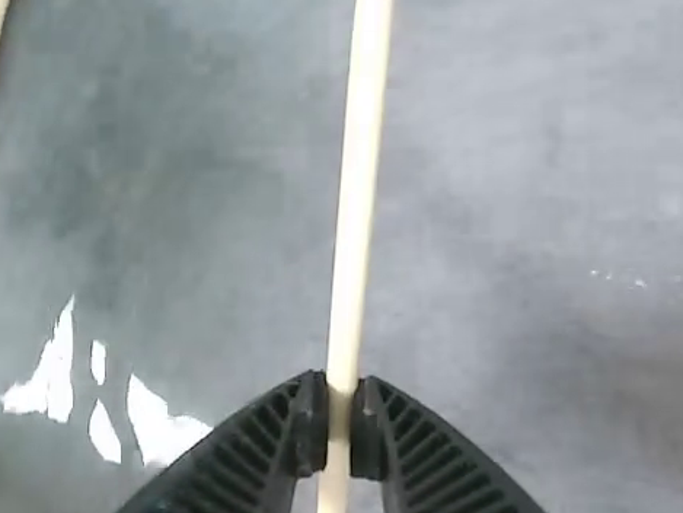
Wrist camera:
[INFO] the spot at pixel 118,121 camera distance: 227 mm
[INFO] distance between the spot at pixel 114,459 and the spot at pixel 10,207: 90 mm
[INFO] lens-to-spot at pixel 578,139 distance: 211 mm
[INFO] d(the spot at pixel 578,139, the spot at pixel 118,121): 151 mm
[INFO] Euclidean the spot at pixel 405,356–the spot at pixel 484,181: 62 mm
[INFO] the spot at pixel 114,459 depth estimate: 215 mm
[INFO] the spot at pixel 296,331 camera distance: 213 mm
